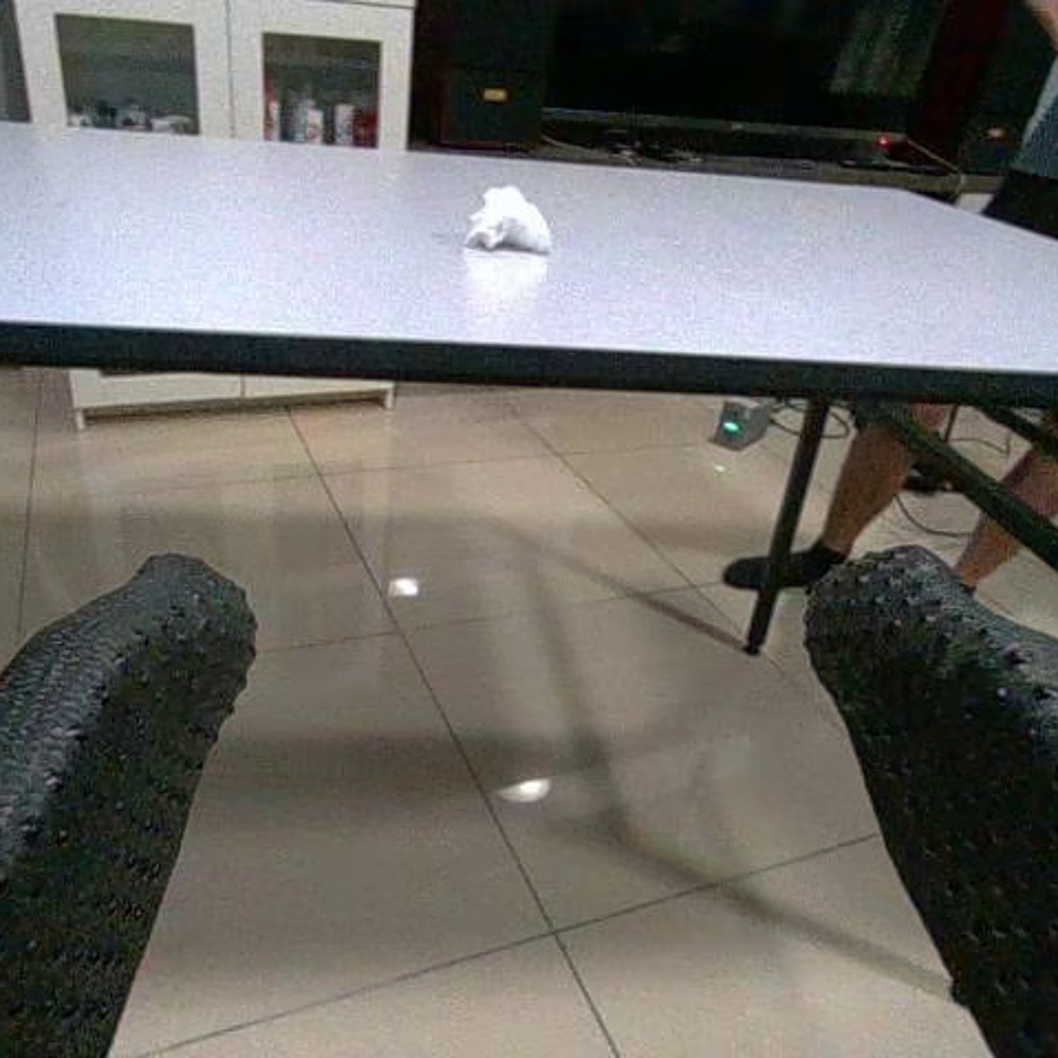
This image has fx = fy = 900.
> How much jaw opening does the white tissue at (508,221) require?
4.8 cm.
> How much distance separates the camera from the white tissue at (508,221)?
58.1 cm.
